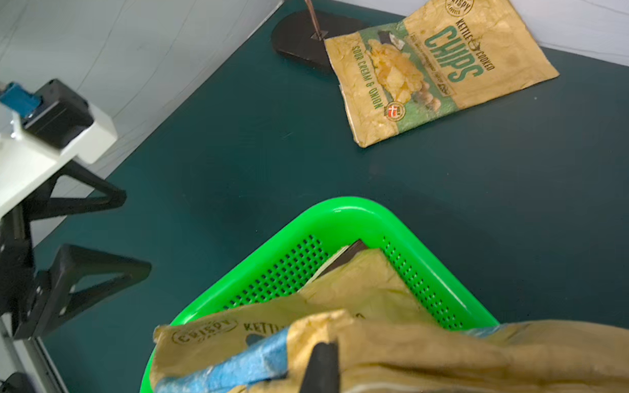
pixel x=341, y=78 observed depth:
535 mm
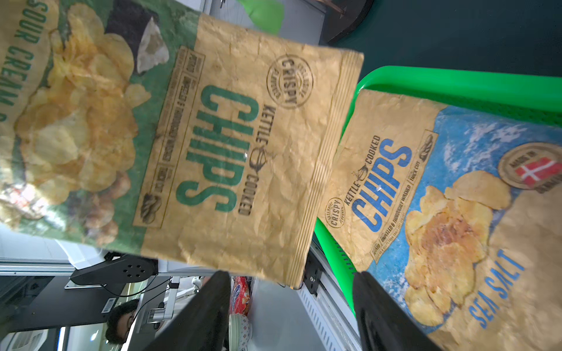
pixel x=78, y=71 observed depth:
94 mm
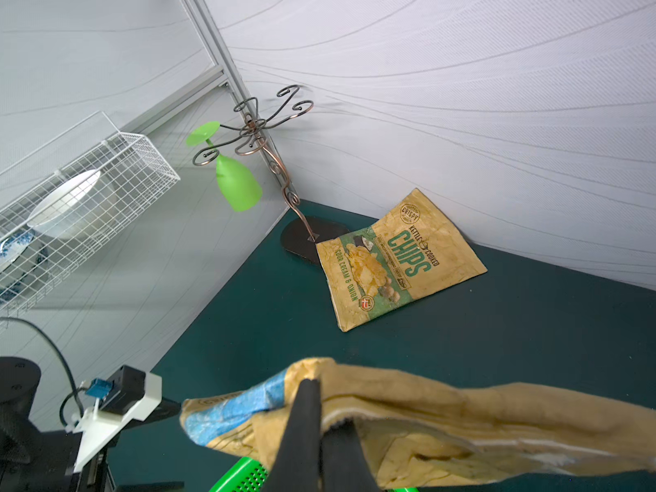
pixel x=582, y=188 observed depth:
407 mm
